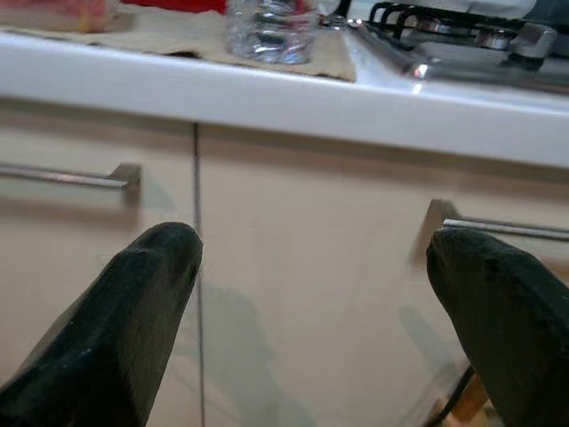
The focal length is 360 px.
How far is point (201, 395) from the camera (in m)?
0.434
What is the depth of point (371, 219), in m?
0.279
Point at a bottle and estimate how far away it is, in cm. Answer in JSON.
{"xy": [270, 31], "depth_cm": 23.0}
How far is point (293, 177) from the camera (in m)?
0.264
